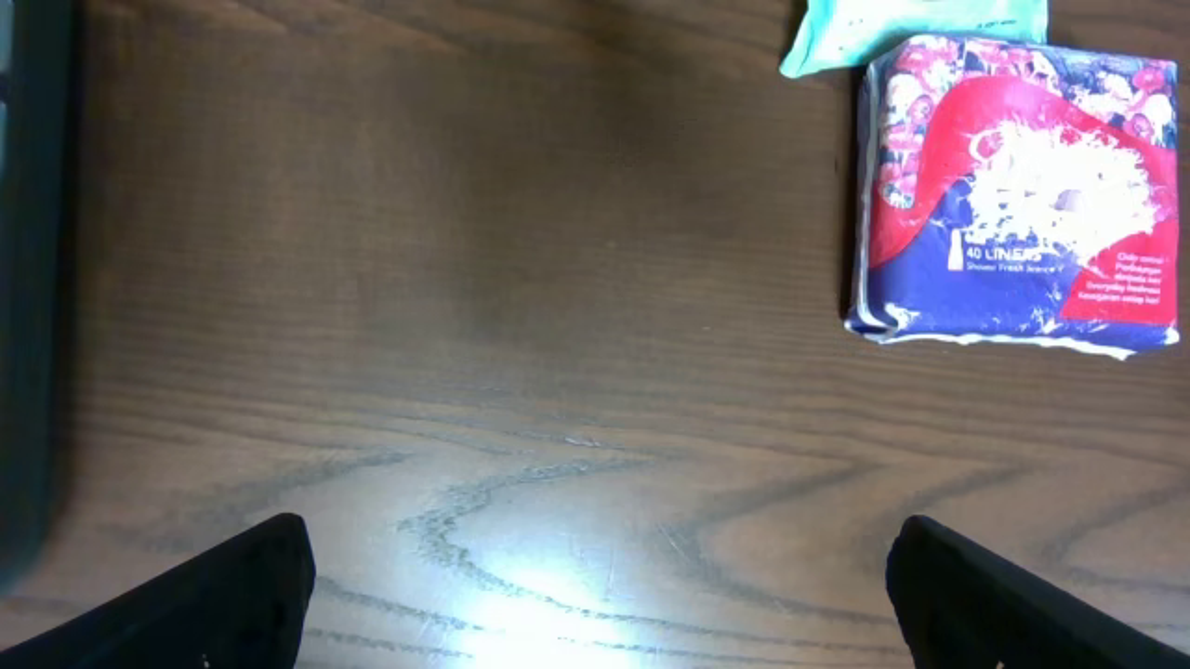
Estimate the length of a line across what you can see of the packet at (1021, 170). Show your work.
Actual size: about 11.8 cm
Edge pixels: (1011, 340), (1029, 47)
Size in the image = sqrt((1029 - 1011)^2 + (340 - 47)^2) = 294 px
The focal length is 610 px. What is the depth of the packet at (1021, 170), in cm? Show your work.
Distance from the camera = focal length * actual size / size in the image = 610 * 11.8 / 294 = 24.5 cm
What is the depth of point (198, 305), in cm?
25.7
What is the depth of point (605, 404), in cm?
27.6
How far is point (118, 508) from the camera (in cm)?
25.3
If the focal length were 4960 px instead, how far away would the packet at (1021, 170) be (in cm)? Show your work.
Distance from the camera = focal length * actual size / size in the image = 4960 * 11.8 / 294 = 199.1 cm
